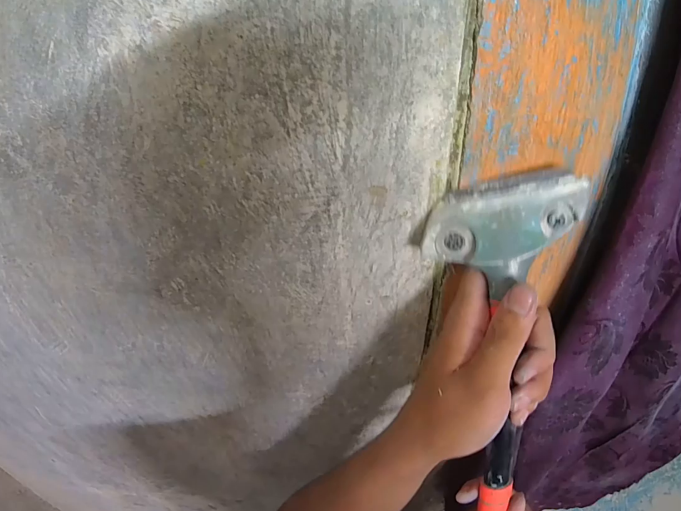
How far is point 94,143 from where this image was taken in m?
0.168

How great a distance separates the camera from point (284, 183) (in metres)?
0.196

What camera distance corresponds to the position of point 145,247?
8.24 inches

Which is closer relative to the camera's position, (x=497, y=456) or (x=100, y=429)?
(x=497, y=456)

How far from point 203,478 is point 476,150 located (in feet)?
1.601

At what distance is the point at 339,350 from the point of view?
27.7cm

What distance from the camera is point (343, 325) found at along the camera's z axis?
0.263 metres

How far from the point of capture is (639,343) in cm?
32.7

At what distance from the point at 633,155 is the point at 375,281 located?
0.685 feet

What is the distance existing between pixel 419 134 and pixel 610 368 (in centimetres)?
26.6

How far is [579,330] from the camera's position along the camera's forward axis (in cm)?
24.3

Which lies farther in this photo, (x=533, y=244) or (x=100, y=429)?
(x=100, y=429)

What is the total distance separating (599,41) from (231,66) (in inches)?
7.91

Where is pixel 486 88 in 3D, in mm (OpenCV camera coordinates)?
(73, -86, 174)

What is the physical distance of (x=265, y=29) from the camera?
0.149 metres

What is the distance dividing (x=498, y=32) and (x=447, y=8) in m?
0.030

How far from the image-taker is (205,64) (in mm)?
155

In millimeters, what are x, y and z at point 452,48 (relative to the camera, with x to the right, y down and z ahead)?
(52, -100, 161)

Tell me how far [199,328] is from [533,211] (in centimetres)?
22.5

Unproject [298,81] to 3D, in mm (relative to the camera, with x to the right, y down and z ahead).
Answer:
(-21, -80, 166)
